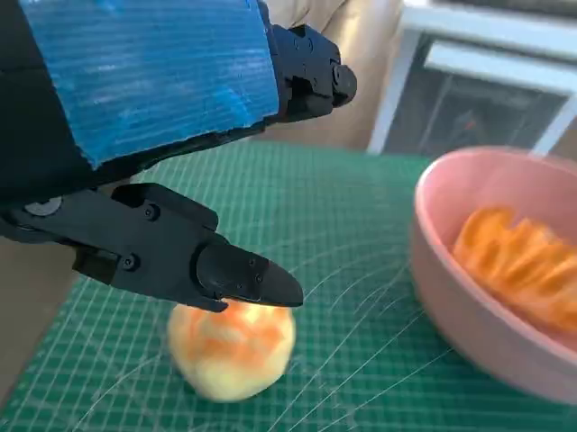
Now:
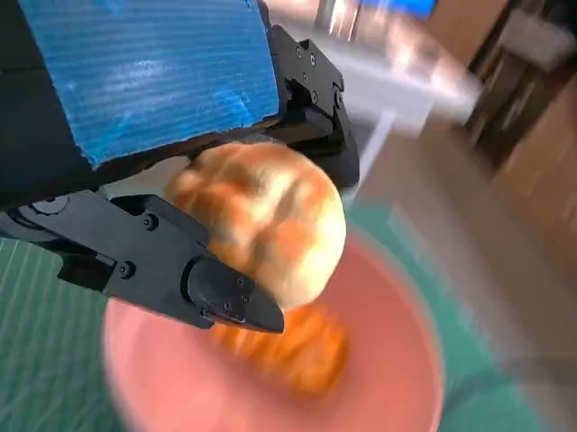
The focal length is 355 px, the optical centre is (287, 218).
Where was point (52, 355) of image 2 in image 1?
[316, 270]
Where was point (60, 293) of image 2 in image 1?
[311, 227]
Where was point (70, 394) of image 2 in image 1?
[335, 300]
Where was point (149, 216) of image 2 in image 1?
on the gripper
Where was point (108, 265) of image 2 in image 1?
on the gripper
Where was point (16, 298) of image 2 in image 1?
[282, 226]
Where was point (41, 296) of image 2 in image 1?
[297, 227]
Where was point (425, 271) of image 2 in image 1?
out of view
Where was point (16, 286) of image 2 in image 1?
[280, 218]
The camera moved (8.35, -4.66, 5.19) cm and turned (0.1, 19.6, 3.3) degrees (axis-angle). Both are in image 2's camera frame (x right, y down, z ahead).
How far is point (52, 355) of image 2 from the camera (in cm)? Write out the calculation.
Match in image 1: (316, 270)
Lens distortion: small
With the camera's turn undone = (316, 270) rotated by (-0.1, -19.6, -3.3) degrees = (196, 274)
Disparity in x = 196 - 52 = 144 px
Pixels from centre = 196 - 287 = -91 px
Depth = (focal length * move right - pixels from centre * move ahead) / disparity = (355 * 8.35 - (-91) * 5.19) / 144 = (2964.25 - (-472.29)) / 144 = 3436.54 / 144 = 23.9 cm
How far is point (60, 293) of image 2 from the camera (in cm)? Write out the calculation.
Match in image 1: (311, 227)
Lens distortion: small
With the camera's turn undone = (311, 227) rotated by (-0.1, -19.6, -3.3) degrees = (188, 230)
Disparity in x = 188 - 60 = 128 px
Pixels from centre = 188 - 287 = -99 px
Depth = (focal length * move right - pixels from centre * move ahead) / disparity = (355 * 8.35 - (-99) * 5.19) / 128 = (2964.25 - (-513.81)) / 128 = 3478.06 / 128 = 27.2 cm
